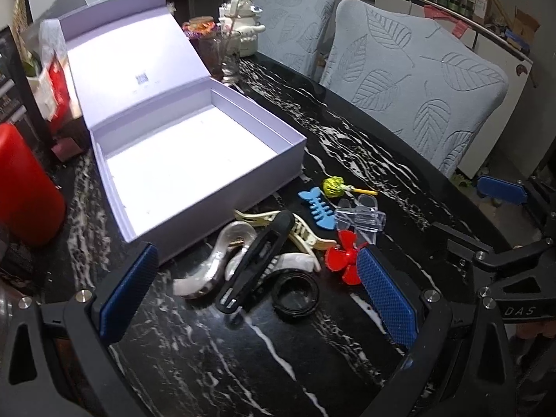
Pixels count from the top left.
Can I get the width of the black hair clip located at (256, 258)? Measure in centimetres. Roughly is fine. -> About 2 centimeters.
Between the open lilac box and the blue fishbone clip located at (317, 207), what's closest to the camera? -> The blue fishbone clip.
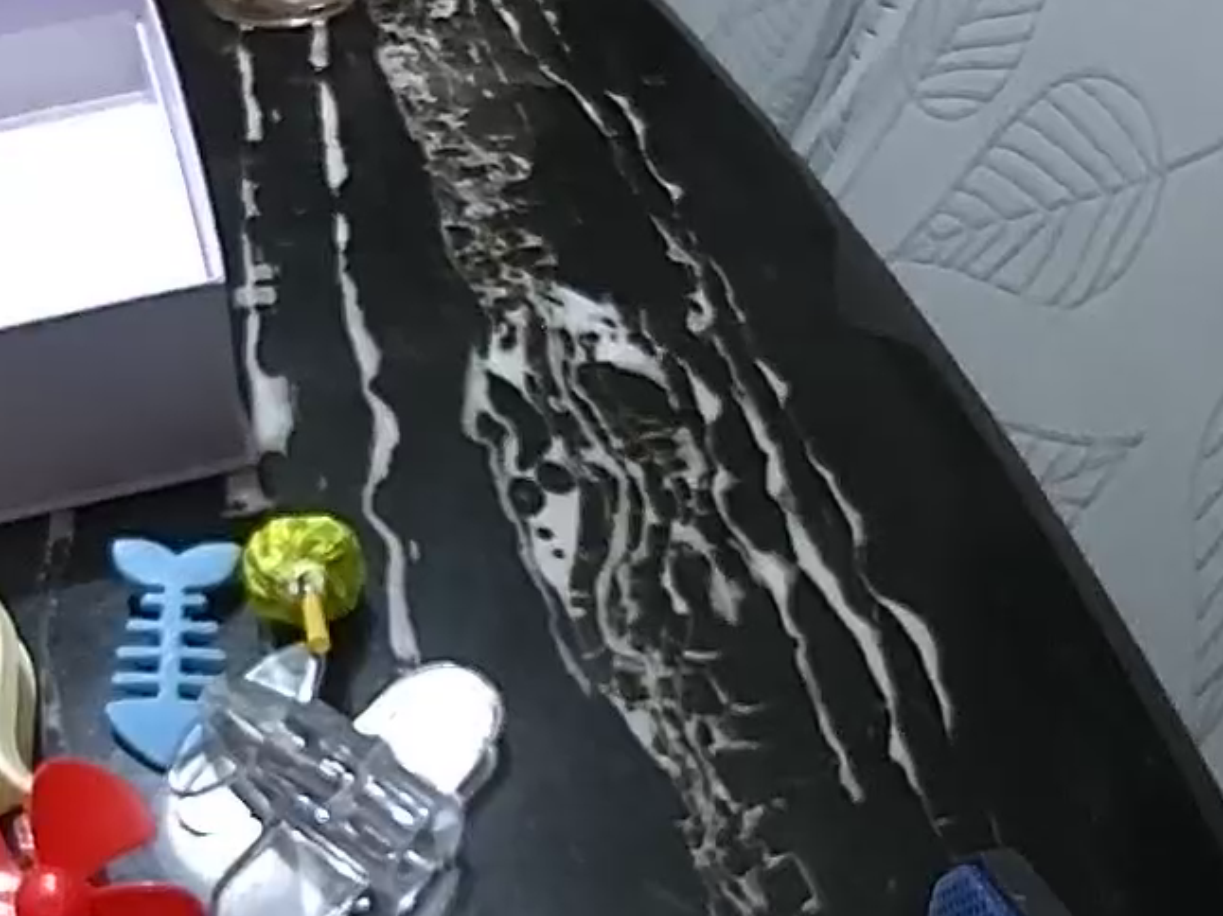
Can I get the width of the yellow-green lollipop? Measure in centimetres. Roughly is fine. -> About 3 centimeters.
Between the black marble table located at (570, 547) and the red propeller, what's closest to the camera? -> The red propeller.
